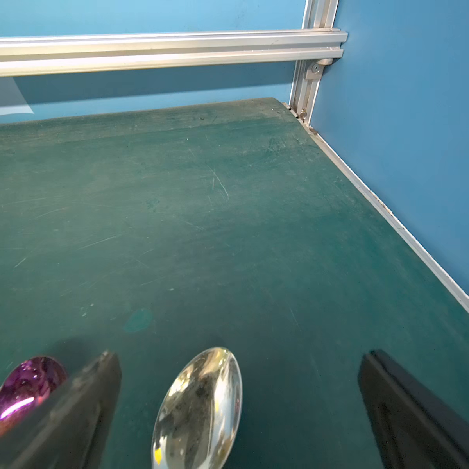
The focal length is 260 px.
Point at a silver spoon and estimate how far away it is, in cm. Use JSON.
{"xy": [197, 422], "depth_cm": 14.0}
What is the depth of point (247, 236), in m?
0.252
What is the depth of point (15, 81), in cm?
35.0
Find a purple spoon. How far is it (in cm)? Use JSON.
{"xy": [35, 378], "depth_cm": 15.1}
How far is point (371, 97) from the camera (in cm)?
33.0
